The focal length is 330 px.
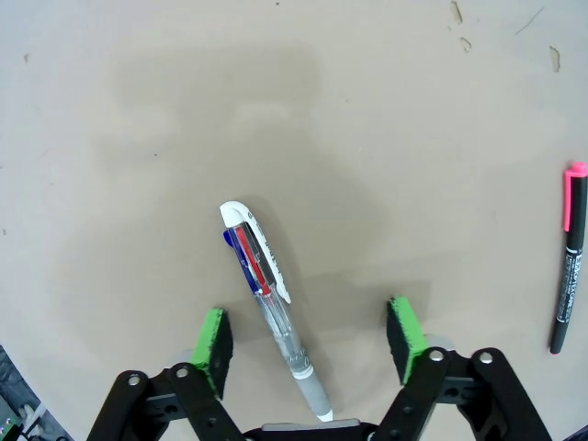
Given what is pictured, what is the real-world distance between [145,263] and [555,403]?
347 mm

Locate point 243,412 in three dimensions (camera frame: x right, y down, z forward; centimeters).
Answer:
(-3.1, 11.7, 18.3)

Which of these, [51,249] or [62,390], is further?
[62,390]

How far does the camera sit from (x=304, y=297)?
15.1 centimetres

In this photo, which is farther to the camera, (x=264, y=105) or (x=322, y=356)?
(x=322, y=356)

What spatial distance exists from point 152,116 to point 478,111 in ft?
0.441

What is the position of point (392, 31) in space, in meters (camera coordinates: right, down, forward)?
(0.038, -0.074, 0.109)

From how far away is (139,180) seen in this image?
0.426 feet

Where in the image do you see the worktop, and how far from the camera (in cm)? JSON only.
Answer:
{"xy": [413, 138], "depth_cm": 12.5}

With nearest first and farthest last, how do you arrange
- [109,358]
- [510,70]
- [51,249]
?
[510,70] → [51,249] → [109,358]

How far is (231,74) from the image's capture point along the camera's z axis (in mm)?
116

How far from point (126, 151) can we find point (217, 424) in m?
0.109

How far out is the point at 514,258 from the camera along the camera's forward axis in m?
0.145

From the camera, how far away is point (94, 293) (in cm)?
15.1

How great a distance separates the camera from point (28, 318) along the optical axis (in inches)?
6.29

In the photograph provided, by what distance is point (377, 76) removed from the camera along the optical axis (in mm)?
116

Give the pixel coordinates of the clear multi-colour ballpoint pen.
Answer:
[267, 294]

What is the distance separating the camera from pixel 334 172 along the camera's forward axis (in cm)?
13.0

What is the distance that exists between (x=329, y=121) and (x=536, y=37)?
11.0 centimetres
